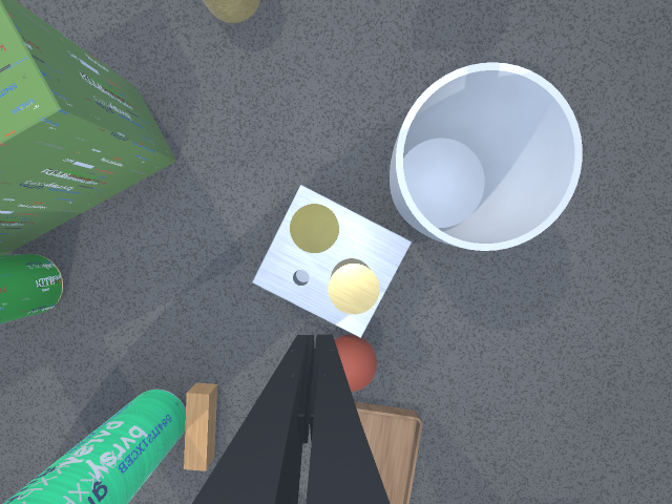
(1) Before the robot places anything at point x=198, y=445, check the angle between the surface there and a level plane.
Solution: 0°.
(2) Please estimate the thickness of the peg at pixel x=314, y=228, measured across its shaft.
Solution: 3 centimeters.
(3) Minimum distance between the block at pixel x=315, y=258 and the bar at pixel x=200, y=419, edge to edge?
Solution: 11 centimeters.
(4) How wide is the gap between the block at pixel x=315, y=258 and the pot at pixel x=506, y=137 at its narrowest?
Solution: 1 centimeter.
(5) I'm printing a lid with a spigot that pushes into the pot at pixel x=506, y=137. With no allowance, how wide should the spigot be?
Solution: 9 centimeters.
